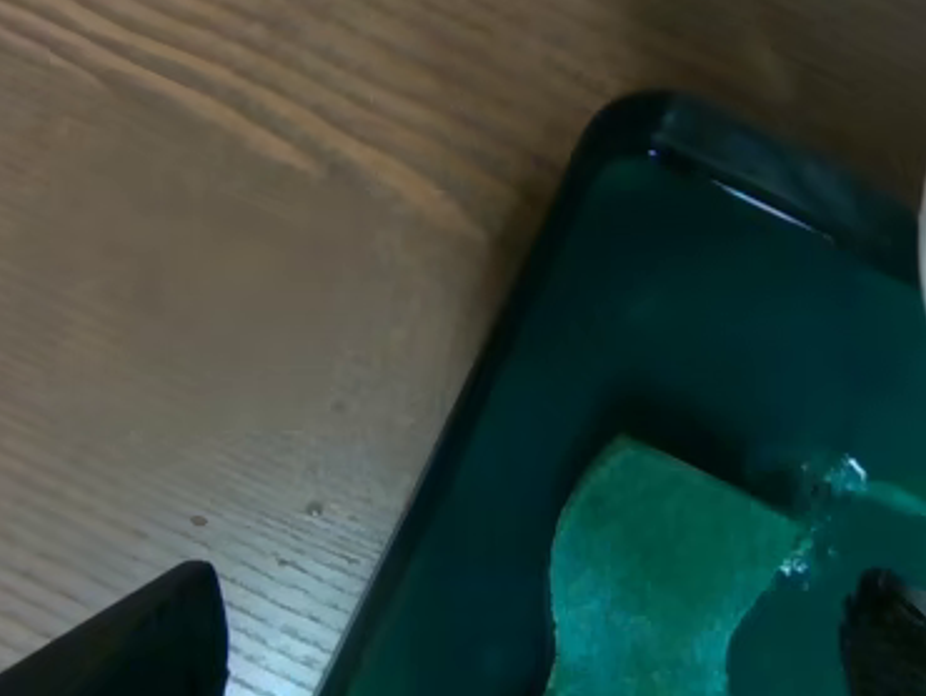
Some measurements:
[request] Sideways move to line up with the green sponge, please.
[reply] right by 3.6 centimeters
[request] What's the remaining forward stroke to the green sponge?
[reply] about 9.8 centimeters
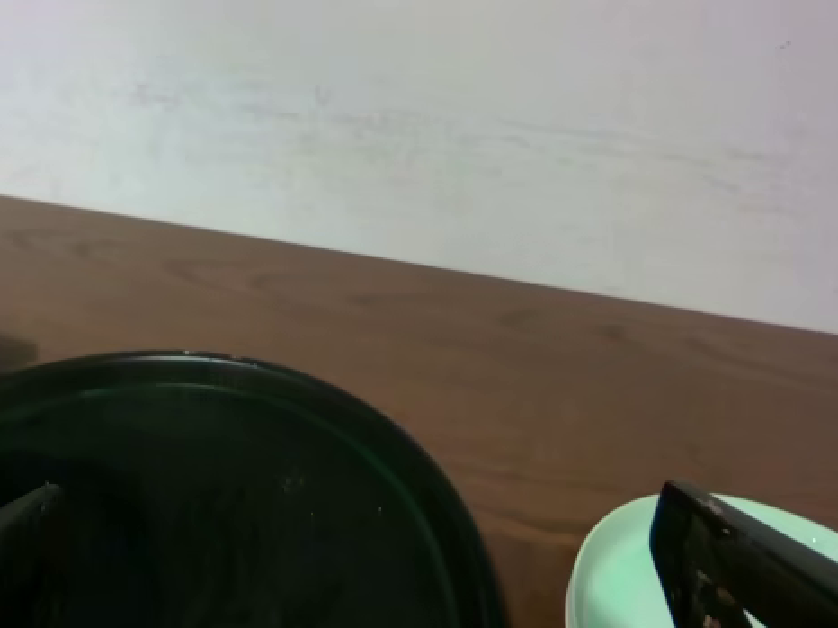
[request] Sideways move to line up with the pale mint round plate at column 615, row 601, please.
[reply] right by 12.0 centimeters
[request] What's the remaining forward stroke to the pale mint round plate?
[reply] about 11.8 centimeters
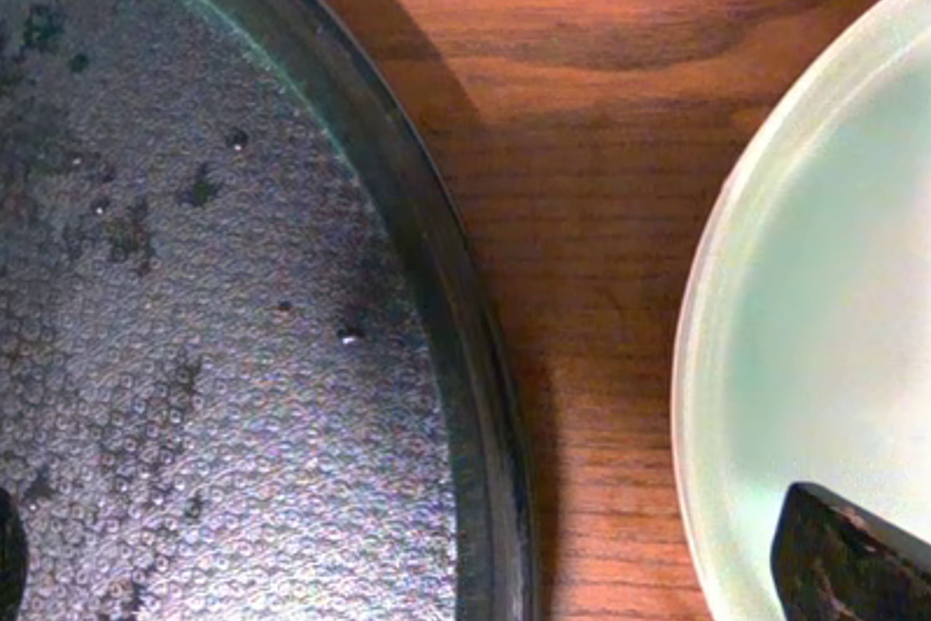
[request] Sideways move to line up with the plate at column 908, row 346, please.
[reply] right by 10.2 centimeters
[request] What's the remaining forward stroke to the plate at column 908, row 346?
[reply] about 5.6 centimeters
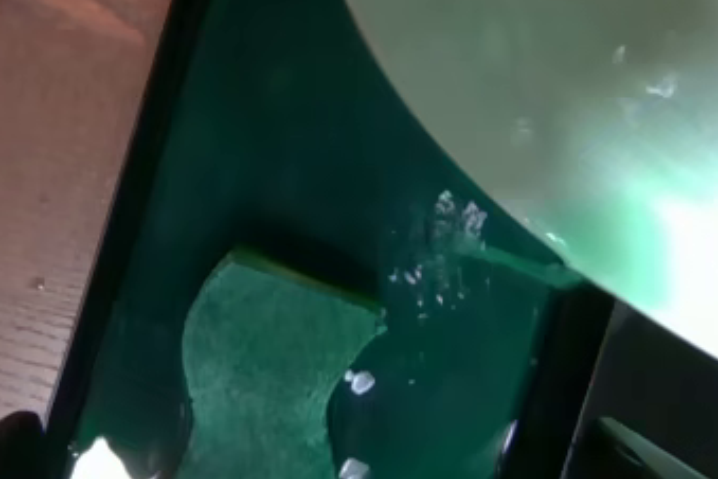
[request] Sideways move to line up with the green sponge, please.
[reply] left by 1.3 centimeters
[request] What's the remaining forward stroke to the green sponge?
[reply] about 13.7 centimeters
